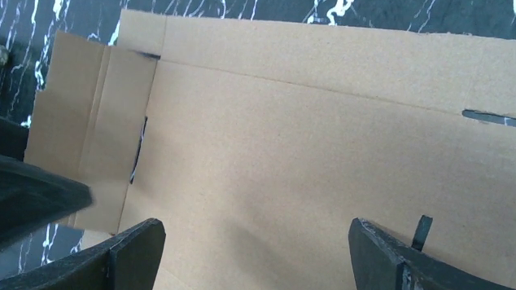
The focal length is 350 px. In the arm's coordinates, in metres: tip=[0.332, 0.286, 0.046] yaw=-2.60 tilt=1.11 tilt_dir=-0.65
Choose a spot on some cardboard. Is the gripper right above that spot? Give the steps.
Cardboard: pixel (308, 132)
Spot straight below the gripper: (292, 226)
Gap right in the picture ≈ 0.011 m
Gap up in the picture ≈ 0.045 m
Picture right, in the arm's axes = (cos(yaw), sin(yaw)) = (cos(-2.60), sin(-2.60)) = (-0.857, -0.516)
Picture up, in the arm's axes = (-sin(yaw), cos(yaw)) = (0.516, -0.857)
Move = gap right · picture right + gap up · picture up = 0.011 · (-0.857, -0.516) + 0.045 · (0.516, -0.857) = (0.014, -0.044) m
New position = tip + move = (0.332, 0.286) + (0.014, -0.044) = (0.346, 0.242) m
Distance to move = √(0.014² + (-0.044)²) = 0.046 m
Lined up (within 0.02 m)? 0.046 ≥ 0.02, so no
